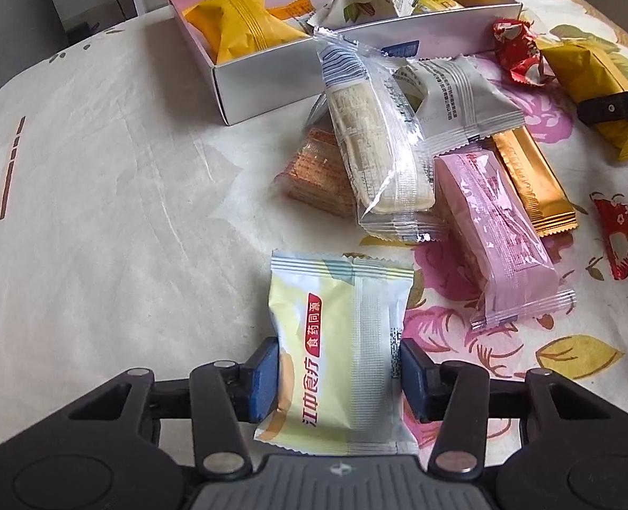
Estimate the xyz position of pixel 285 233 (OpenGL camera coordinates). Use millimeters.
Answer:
(-14, 10, -196)

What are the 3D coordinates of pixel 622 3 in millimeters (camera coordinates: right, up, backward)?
(734, 618, -581)

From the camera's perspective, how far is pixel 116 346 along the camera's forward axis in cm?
16.9

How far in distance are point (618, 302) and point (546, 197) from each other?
7.2 cm

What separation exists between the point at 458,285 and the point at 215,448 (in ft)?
0.47

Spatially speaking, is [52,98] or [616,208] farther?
[52,98]

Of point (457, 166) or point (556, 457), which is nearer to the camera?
point (556, 457)

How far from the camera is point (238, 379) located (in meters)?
0.11

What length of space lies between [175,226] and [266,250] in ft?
0.17

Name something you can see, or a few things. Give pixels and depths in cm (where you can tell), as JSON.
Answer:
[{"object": "clear wafer pack", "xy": [374, 143]}, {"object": "gold bar", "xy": [532, 180], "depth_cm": 19.3}, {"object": "yellow bag", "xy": [236, 24], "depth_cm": 22.5}, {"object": "pink box", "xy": [449, 29], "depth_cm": 23.9}, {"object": "pink pack", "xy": [495, 223], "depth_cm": 16.5}]

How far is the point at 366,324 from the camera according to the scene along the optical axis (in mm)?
149

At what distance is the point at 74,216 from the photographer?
0.20 metres

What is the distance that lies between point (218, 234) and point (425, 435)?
136mm

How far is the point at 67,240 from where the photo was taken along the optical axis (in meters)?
0.20

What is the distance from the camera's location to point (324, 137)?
0.662ft

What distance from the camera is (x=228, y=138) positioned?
229 mm

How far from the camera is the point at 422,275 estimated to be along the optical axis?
0.18 m

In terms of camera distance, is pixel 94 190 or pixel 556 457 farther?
pixel 94 190
